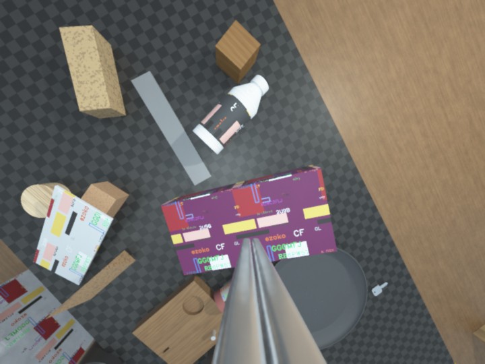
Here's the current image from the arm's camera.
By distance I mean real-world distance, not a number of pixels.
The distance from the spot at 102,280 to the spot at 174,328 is 6 in.
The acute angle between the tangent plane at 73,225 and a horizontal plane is 20°.
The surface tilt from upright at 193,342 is 90°.
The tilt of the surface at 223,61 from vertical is 0°.
